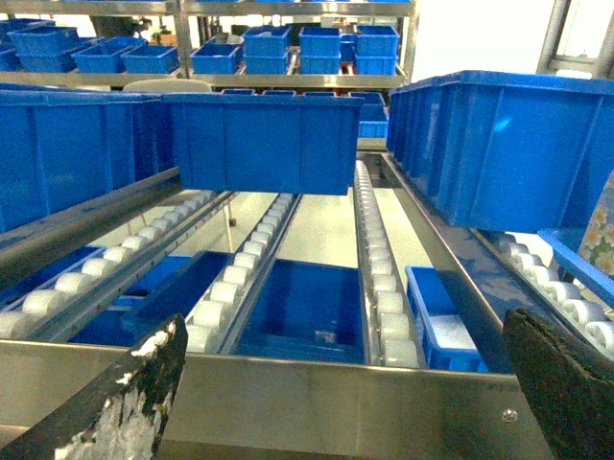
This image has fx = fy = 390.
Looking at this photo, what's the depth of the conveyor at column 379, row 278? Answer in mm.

About 378 mm

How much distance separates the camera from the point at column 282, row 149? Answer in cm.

About 67.7 cm

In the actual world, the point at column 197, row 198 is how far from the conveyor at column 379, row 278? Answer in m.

About 0.415 m

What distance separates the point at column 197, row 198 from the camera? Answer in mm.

About 674 mm

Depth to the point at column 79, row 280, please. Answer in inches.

About 13.9 in

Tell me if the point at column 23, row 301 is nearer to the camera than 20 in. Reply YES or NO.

YES

